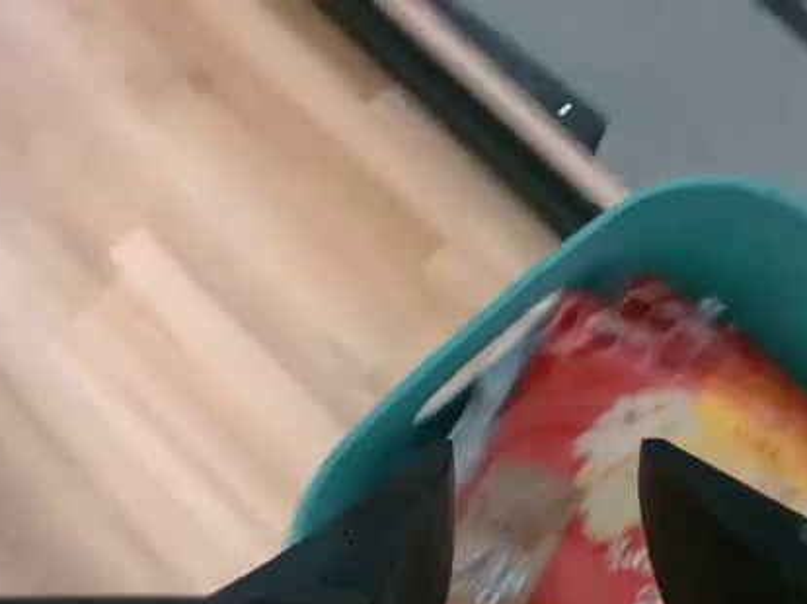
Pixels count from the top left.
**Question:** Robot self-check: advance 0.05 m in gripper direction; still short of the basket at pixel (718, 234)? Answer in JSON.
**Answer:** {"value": true}

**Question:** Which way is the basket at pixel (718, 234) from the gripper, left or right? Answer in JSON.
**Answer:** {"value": "right"}

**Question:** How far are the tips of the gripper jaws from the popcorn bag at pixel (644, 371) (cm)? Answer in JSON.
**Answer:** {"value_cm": 8.9}

